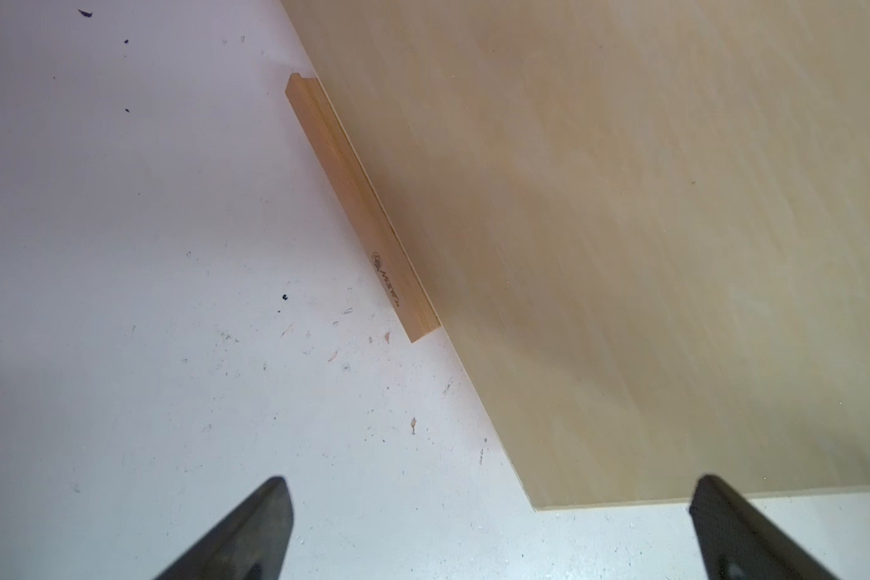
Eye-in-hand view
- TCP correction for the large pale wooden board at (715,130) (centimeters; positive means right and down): [7.8, -6.2]
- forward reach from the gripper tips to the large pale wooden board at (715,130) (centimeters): 8.7
